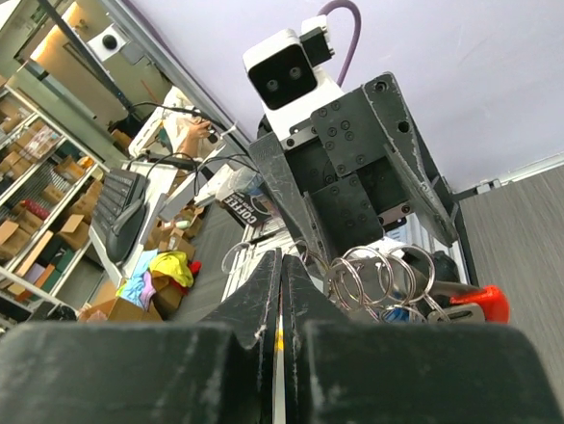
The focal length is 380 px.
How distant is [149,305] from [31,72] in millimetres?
4173

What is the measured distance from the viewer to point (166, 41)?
65.2cm

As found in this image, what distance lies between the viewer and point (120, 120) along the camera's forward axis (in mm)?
5966

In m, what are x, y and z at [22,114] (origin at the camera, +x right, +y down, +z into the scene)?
(-2.447, -0.921, 3.570)

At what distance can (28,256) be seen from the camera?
122.16 inches

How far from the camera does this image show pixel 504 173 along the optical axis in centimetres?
71.0

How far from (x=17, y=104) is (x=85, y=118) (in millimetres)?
1914

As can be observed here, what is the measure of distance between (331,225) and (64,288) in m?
3.825

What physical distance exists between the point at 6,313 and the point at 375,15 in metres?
3.587

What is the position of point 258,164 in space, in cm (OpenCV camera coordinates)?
(-1.5, -3.1, 24.8)

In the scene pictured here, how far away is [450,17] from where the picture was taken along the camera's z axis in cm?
55.5

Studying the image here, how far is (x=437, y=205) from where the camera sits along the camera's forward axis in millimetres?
184

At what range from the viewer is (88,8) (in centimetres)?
413.7

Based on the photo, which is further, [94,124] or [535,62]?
[94,124]

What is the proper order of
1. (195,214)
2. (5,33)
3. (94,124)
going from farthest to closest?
(94,124), (5,33), (195,214)

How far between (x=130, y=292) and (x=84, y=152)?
2038 millimetres

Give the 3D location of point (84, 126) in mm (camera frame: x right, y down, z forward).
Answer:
(-2800, -1206, 5358)

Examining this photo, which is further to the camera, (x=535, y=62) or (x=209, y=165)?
(x=209, y=165)

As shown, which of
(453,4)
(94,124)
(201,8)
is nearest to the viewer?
(453,4)

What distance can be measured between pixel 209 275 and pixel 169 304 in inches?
12.90

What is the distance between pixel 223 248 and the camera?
9.204 feet

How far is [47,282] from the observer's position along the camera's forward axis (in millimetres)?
3176

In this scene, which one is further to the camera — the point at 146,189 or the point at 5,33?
the point at 5,33
